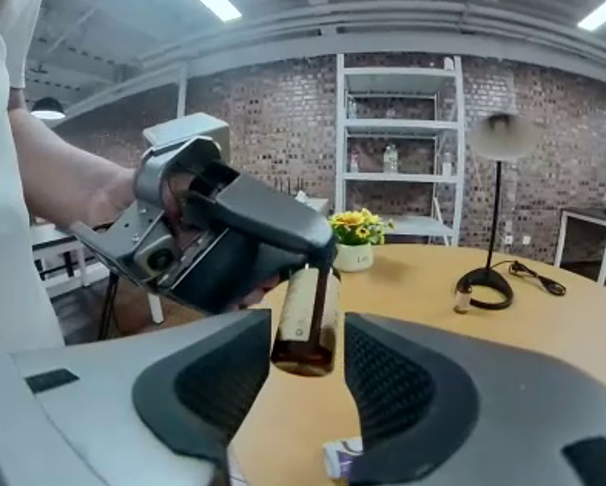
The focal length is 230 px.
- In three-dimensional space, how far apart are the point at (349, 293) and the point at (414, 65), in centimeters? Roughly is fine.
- About 256 cm
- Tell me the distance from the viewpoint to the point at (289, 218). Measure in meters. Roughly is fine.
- About 0.14 m
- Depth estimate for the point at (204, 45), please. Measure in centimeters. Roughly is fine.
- About 192 cm
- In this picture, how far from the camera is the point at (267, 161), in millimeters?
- About 2593 mm
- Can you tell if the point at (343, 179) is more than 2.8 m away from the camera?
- No
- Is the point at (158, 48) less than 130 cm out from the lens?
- No
